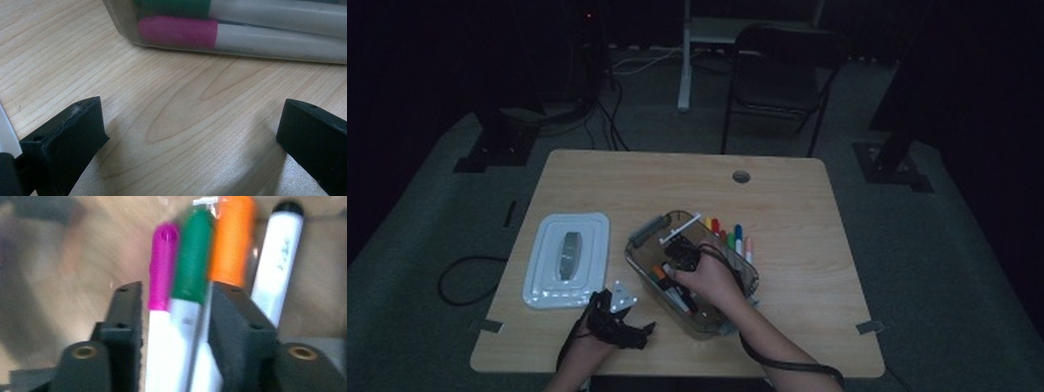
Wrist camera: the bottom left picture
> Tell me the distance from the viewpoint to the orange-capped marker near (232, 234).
14.6cm
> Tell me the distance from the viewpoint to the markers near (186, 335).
14.4cm
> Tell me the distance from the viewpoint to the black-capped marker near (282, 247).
14.2cm
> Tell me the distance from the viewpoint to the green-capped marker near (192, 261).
14.6cm
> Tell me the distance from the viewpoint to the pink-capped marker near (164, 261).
15.0cm
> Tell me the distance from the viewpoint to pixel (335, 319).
14.7cm
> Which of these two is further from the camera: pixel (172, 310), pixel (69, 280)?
pixel (69, 280)
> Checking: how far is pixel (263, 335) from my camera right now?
7.6cm
